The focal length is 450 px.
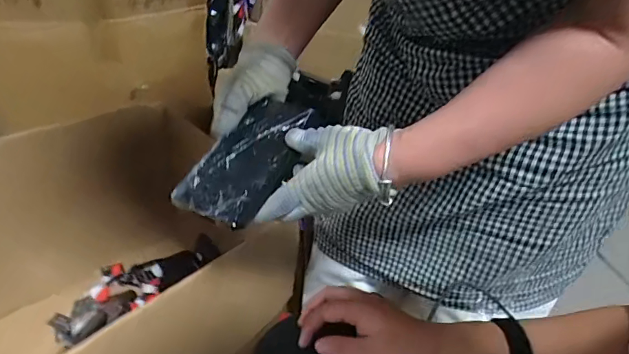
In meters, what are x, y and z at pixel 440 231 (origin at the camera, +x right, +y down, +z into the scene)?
(0.172, 0.074, 0.618)

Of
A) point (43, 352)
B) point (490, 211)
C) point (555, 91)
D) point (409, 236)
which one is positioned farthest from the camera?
point (43, 352)

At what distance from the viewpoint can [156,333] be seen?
609mm

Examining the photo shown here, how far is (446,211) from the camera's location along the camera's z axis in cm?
56.6

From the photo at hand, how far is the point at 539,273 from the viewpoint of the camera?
24.33 inches

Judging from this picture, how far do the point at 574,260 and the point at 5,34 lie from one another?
120.4 cm

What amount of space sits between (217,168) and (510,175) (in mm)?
322

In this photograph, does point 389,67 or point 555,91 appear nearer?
point 555,91

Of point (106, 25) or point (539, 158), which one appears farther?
point (106, 25)

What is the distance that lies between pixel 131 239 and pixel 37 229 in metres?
0.199

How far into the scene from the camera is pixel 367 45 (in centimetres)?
61.7

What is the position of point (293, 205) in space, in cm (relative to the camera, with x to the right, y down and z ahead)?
(-2.0, 2.7, 43.2)

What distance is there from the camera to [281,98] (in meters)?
0.538

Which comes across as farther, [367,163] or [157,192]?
[157,192]

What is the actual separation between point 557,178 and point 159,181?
807 millimetres

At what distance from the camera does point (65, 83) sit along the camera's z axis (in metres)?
1.147

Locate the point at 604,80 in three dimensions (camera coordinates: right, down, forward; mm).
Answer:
(219, -72, 342)

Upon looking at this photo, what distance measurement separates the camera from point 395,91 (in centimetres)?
58.3

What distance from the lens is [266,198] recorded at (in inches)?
17.25

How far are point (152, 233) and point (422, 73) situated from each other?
0.816 meters

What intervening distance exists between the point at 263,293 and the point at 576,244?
0.472m

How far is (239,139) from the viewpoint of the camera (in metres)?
0.492

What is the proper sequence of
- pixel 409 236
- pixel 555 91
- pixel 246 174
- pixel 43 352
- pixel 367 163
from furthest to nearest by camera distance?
1. pixel 43 352
2. pixel 409 236
3. pixel 246 174
4. pixel 367 163
5. pixel 555 91
